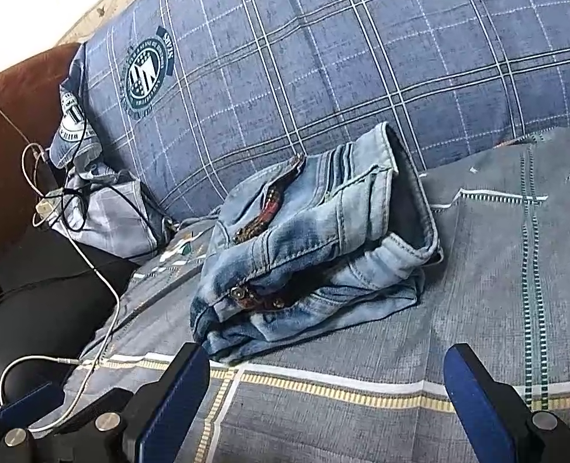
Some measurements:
Is the spot at pixel (104, 151) out past 50 cm from the camera? Reply YES or NO. Answer: YES.
Quick one: the spot at pixel (135, 359) nearer the lens than the spot at pixel (210, 160)? Reply YES or NO. Answer: YES.
Find the distance between the spot at pixel (541, 12) and the camera. (Unit: centimeters) Digits only. Answer: 33.1
Taking the spot at pixel (532, 441) as the closer one, how much farther is the spot at pixel (151, 314)? (Unit: centimeters) Digits only. Answer: 38.4
Report the point-to-point distance between the spot at pixel (135, 359) and the spot at pixel (532, 441). (Unit: centimeters) Digits only. Answer: 40.4
What's the as-the-crow-flies distance from the spot at pixel (57, 273) to the spot at pixel (104, 151)? (Unit: centimeters) Digits only. Answer: 28.8
What's the camera's distance to the spot at pixel (57, 273)? (Unit: centimeters) Digits only. Answer: 52.4
Work out how far the spot at pixel (210, 160) is from the spot at pixel (541, 12). (Unit: centimeters) Digits only. Answer: 56.7
